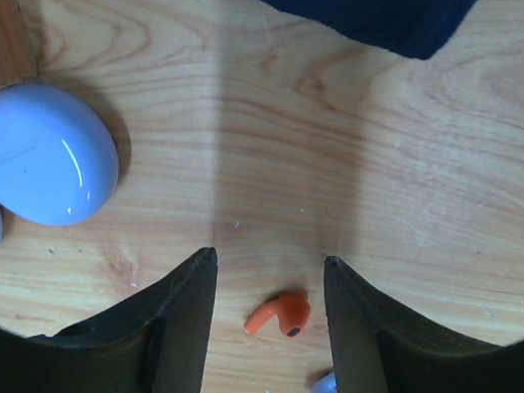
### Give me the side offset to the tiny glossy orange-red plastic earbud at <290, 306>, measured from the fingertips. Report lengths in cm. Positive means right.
+1.0

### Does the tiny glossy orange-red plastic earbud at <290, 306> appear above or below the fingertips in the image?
below

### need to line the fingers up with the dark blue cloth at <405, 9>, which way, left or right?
right

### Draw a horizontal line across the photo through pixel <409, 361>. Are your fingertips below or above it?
above

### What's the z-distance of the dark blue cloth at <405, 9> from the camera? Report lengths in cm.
9.4

